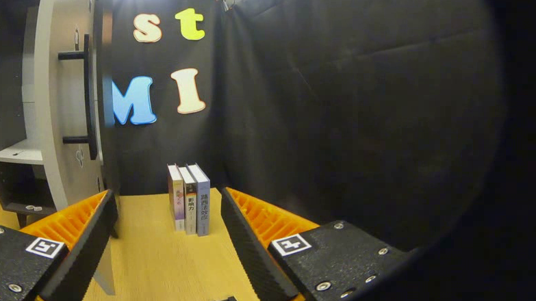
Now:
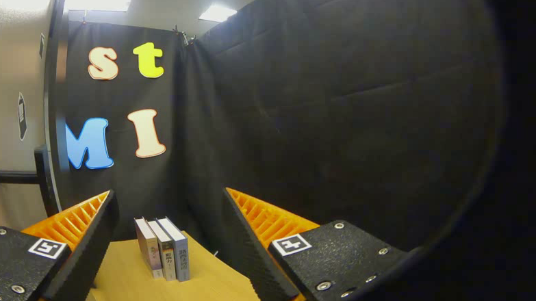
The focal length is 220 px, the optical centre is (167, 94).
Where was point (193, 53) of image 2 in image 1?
[232, 17]
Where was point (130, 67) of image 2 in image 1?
[173, 30]
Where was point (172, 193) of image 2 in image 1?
[209, 149]
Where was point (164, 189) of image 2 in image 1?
[202, 144]
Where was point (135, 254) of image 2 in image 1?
[167, 204]
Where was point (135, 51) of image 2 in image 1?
[177, 16]
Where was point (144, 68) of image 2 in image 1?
[186, 31]
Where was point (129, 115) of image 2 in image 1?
[172, 74]
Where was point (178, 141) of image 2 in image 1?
[217, 99]
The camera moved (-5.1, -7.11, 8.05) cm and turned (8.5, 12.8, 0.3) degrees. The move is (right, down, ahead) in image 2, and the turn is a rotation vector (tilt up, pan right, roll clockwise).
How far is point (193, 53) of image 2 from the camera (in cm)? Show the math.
In image 1: (232, 17)
Lens distortion: too large to triangulate
Depth ≈ 141.3 cm
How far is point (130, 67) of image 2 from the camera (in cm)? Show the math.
In image 1: (173, 30)
Lens distortion: too large to triangulate
Depth ≈ 133.8 cm
